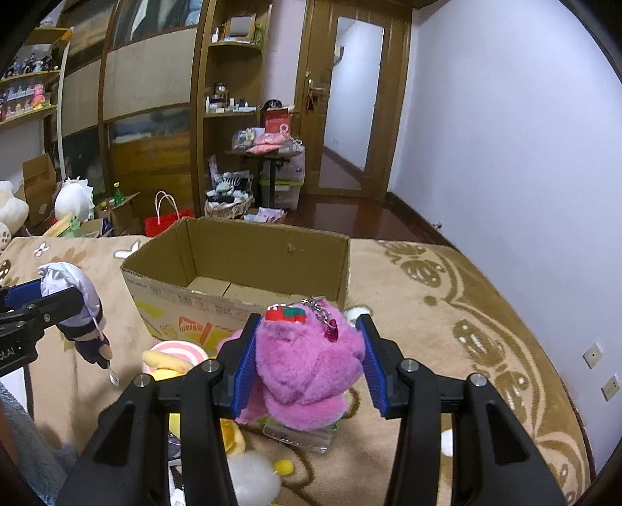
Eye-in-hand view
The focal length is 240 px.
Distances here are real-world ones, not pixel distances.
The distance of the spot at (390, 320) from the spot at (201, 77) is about 138 cm.
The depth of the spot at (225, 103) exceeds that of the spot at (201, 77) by 26 cm.
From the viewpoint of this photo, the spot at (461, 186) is 124 cm away.
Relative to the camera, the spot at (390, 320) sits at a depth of 32 cm.
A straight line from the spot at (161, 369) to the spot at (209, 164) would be 141 cm long.
